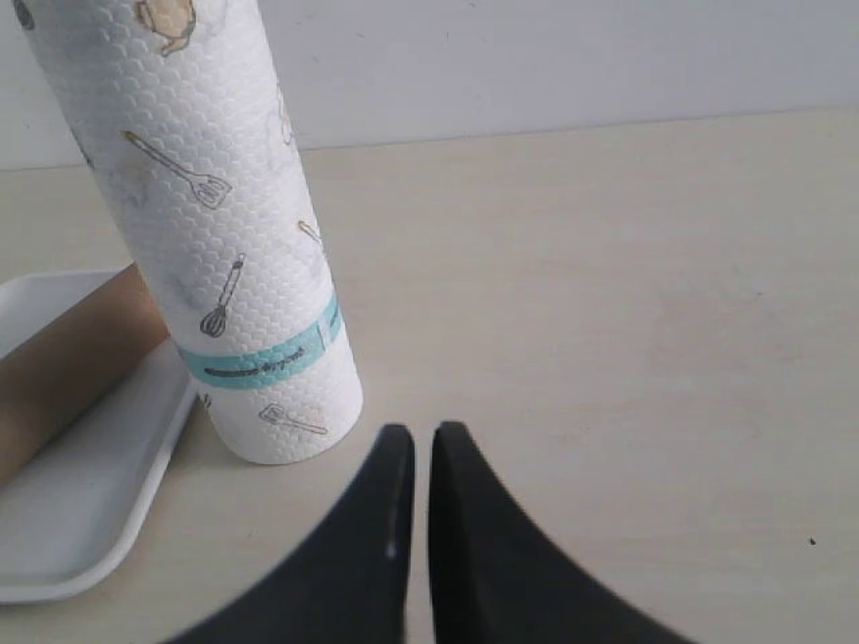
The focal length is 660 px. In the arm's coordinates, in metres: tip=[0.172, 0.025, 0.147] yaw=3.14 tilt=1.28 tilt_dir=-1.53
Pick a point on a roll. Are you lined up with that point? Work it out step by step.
Roll: at (165, 86)
Going straight down, the gripper lands: below the image
Gap right in the image ≈ -0.084 m
Gap up in the image ≈ 0.147 m
Image right, in the arm's axes = (cos(yaw), sin(yaw)) = (cos(3.14), sin(3.14)) = (-1.000, 0.002)
Image up, in the arm's axes = (-sin(yaw), cos(yaw)) = (-0.002, -1.000)
Move = gap right × image right + gap up × image up = -0.084 × (-1.000, 0.002) + 0.147 × (-0.002, -1.000) = (0.084, -0.147) m
Goal = tip + move = (0.172, 0.025) + (0.084, -0.147) = (0.256, -0.122) m
Length of the move = √(0.084² + (-0.147)²) = 0.169 m
Lined up (within 0.02 m)? 0.169 ≥ 0.02, so no
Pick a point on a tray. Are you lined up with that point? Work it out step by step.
Tray: at (75, 506)
Going straight down, the gripper lands: below the image
Gap right in the image ≈ -0.196 m
Gap up in the image ≈ 0.127 m
Image right, in the arm's axes = (cos(yaw), sin(yaw)) = (cos(3.14), sin(3.14)) = (-1.000, 0.002)
Image up, in the arm's axes = (-sin(yaw), cos(yaw)) = (-0.002, -1.000)
Move = gap right × image right + gap up × image up = -0.196 × (-1.000, 0.002) + 0.127 × (-0.002, -1.000) = (0.196, -0.127) m
Goal = tip + move = (0.172, 0.025) + (0.196, -0.127) = (0.368, -0.102) m
Length of the move = √(0.196² + (-0.127)²) = 0.234 m
Lined up (within 0.02 m)? 0.234 ≥ 0.02, so no
